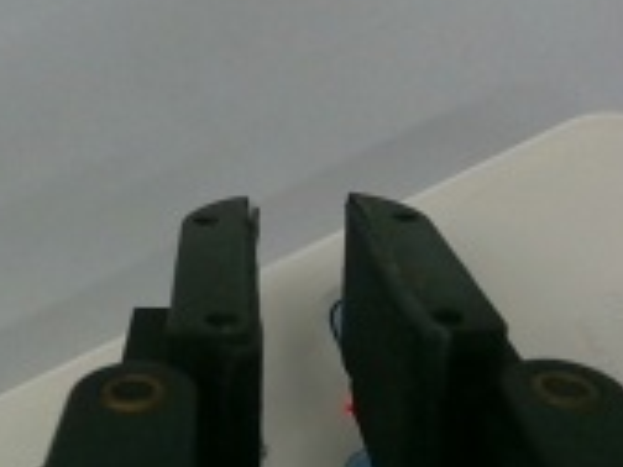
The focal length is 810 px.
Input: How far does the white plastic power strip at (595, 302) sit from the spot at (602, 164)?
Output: 0.8 in.
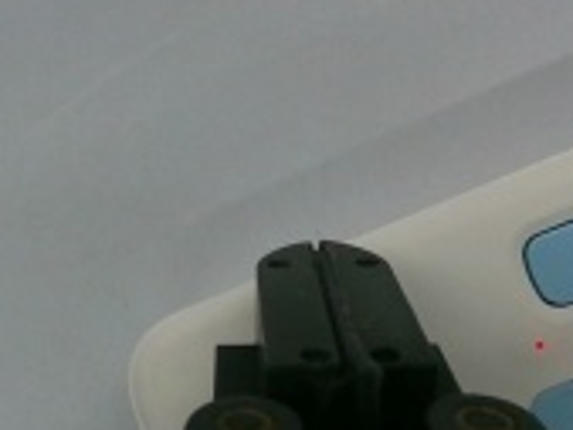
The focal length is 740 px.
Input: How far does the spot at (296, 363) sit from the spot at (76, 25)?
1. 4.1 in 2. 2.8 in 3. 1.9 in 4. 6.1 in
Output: 1.
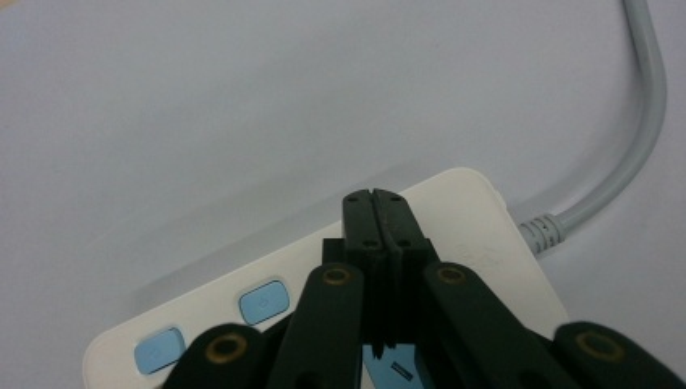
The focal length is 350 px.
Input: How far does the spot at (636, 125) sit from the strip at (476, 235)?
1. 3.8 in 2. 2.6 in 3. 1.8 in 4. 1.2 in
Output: 1.
